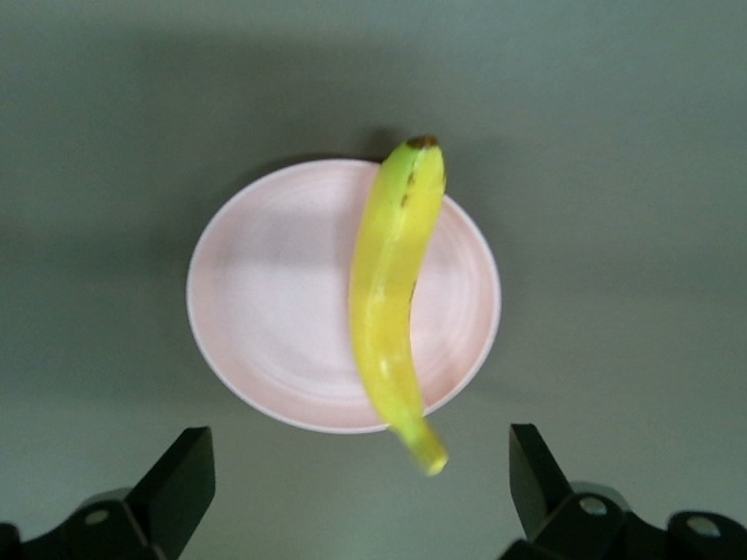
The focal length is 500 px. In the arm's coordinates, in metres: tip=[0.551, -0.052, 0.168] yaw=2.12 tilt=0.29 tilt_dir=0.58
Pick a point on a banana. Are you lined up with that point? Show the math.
Banana: at (394, 288)
Going straight down, the gripper lands at: (370, 267)
Error right in the image: about 0.013 m
Error up in the image: about -0.011 m
Image right, in the arm's axes = (cos(yaw), sin(yaw)) = (cos(2.12), sin(2.12)) = (-0.522, 0.853)
Image up, in the arm's axes = (-sin(yaw), cos(yaw)) = (-0.853, -0.522)
Move = error right * image right + error up * image up = 0.013 * (-0.522, 0.853) + (-0.011) * (-0.853, -0.522) = (0.003, 0.017) m
Goal = tip + move = (0.551, -0.052) + (0.003, 0.017) = (0.554, -0.035) m
Distance to move = sqrt(0.003^2 + 0.017^2) = 0.017 m
Lined up (within 0.02 m)? 0.017 < 0.02, so yes
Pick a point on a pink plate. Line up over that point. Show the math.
Pink plate: at (263, 302)
Going straight down, the gripper lands at: (370, 267)
Error right in the image: about -0.074 m
Error up in the image: about -0.042 m
Image right, in the arm's axes = (cos(yaw), sin(yaw)) = (cos(2.12), sin(2.12)) = (-0.522, 0.853)
Image up, in the arm's axes = (-sin(yaw), cos(yaw)) = (-0.853, -0.522)
Move = error right * image right + error up * image up = -0.074 * (-0.522, 0.853) + (-0.042) * (-0.853, -0.522) = (0.074, -0.041) m
Goal = tip + move = (0.551, -0.052) + (0.074, -0.041) = (0.625, -0.093) m
Distance to move = sqrt(0.074^2 + (-0.041)^2) = 0.085 m
Lined up before moving (within 0.02 m)? 0.085 >= 0.02, so no
